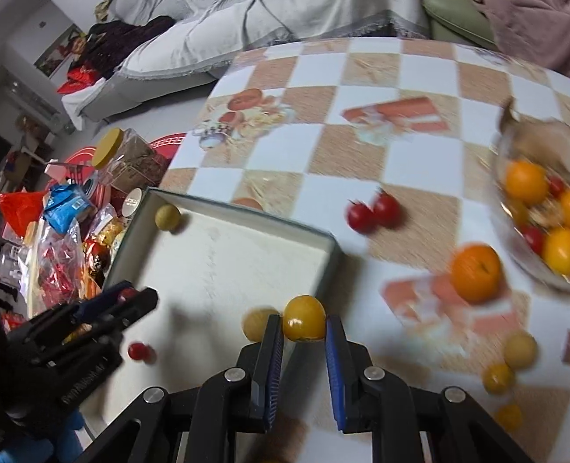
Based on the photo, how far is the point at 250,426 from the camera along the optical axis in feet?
0.197

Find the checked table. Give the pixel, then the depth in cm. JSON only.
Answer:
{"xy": [396, 154], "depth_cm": 20.7}

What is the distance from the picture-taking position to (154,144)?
0.742 m

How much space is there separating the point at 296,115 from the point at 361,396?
26.7cm

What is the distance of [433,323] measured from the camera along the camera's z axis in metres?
0.149

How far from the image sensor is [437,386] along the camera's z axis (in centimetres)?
13.1

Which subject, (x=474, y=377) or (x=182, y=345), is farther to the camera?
(x=182, y=345)

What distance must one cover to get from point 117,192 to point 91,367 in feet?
2.510

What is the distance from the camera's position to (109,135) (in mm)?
509

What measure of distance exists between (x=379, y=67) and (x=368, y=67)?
0.012 metres

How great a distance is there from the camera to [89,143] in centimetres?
215.9

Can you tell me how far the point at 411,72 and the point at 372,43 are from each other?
0.078 m

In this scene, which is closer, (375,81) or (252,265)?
(252,265)

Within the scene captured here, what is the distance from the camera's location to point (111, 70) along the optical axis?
1.326 m

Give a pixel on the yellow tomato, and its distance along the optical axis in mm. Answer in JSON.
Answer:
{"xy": [303, 318], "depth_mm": 110}

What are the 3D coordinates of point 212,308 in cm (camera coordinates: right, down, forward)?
(-6.0, 6.2, 20.8)

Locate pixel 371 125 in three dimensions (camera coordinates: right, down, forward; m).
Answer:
(0.079, -0.101, 0.229)

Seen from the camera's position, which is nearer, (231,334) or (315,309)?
(315,309)

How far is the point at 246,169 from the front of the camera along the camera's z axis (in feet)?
0.857
